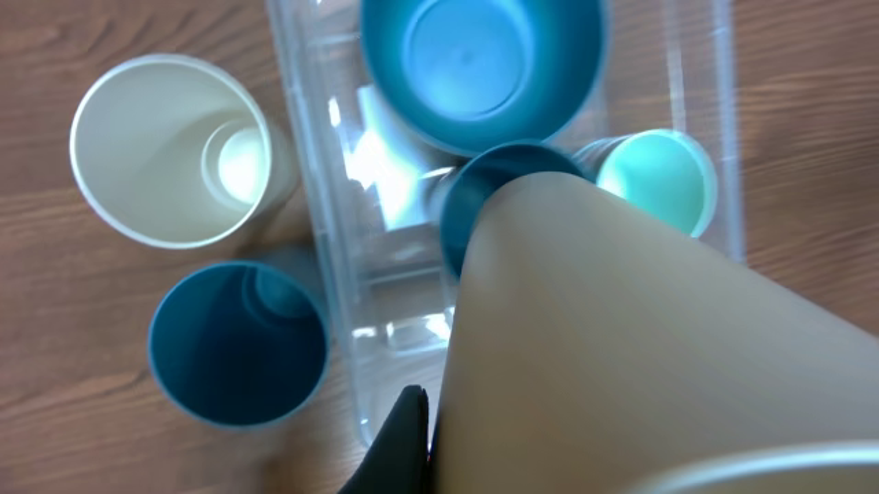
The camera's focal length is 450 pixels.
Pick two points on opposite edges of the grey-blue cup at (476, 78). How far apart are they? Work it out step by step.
True span ≈ 15.6 cm
Edges: (372, 78), (598, 78)
Span in the image = 598 − 372 = 226 px
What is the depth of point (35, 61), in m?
0.34
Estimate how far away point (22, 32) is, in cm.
33.7
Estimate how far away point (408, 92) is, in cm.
34.1
